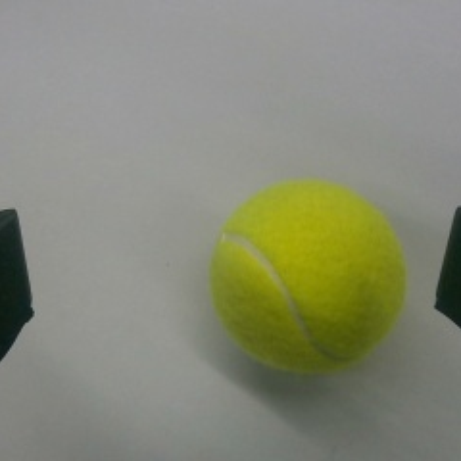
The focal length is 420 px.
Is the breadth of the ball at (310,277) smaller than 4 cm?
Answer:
No.
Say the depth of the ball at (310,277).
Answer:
118 mm.
